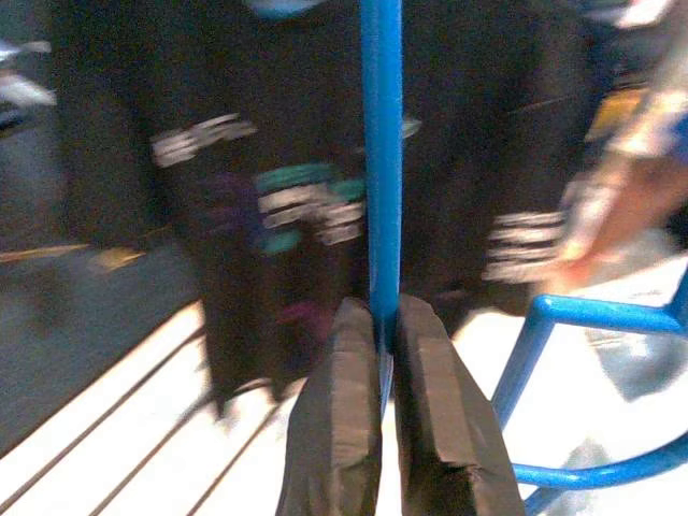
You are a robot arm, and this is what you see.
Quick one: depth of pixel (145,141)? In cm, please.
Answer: Pixel (145,141) sits about 41.1 cm away.
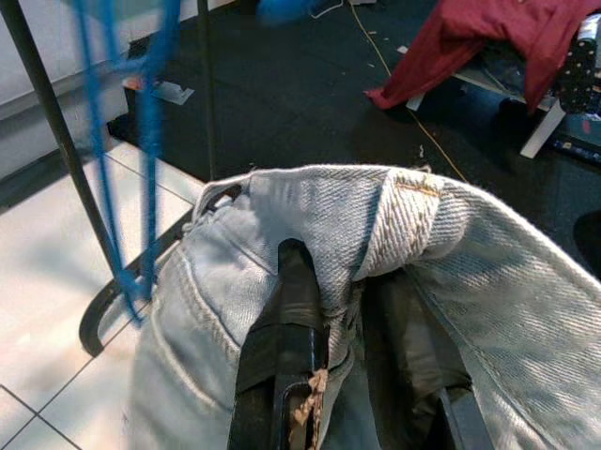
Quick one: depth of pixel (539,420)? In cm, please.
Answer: Pixel (539,420) sits about 8.9 cm away.
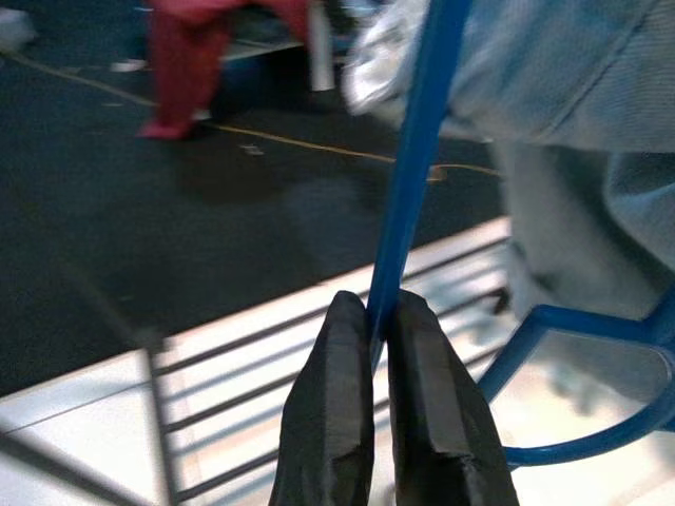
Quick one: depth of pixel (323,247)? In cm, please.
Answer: Pixel (323,247) sits about 96.0 cm away.
